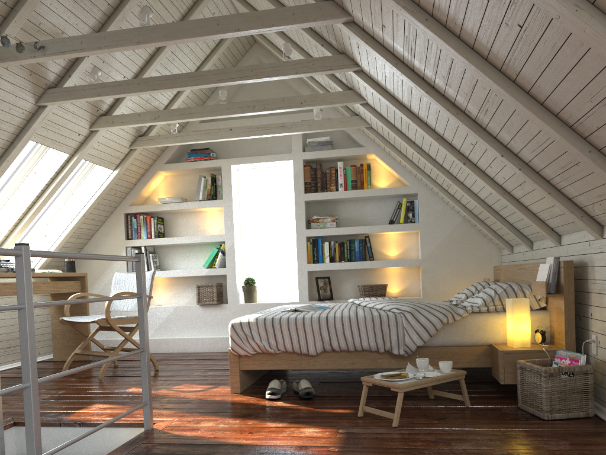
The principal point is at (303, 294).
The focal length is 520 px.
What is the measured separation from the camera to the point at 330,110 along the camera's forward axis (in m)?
4.77

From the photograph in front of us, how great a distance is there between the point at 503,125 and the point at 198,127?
349 centimetres

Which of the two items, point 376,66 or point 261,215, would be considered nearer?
point 376,66

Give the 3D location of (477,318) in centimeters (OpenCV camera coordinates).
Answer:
(96, 13, 287)

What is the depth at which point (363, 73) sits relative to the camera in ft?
10.0

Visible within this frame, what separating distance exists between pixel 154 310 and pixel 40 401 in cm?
208

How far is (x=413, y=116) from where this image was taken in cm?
301

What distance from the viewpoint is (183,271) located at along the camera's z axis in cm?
509

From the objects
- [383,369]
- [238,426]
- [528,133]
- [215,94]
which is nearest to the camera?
[528,133]

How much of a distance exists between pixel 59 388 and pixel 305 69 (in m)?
2.60

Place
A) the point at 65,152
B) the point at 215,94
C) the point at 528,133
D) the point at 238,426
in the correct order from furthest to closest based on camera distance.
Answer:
1. the point at 215,94
2. the point at 65,152
3. the point at 238,426
4. the point at 528,133

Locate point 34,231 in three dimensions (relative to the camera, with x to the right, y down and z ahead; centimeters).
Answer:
(-246, -58, 477)

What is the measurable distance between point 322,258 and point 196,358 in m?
1.47

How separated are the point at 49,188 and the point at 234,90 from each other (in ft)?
6.56

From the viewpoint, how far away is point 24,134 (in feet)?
11.3

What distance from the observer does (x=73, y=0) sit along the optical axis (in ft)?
9.91

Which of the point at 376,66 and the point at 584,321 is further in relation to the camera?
the point at 376,66

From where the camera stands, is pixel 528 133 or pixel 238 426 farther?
pixel 238 426

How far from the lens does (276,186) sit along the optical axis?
5.25 m

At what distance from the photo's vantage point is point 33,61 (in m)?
2.74

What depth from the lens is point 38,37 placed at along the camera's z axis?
9.94 ft

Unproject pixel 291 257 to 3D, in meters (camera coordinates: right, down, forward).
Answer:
(-0.12, -0.38, 5.20)

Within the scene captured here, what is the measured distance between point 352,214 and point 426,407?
2.70 metres
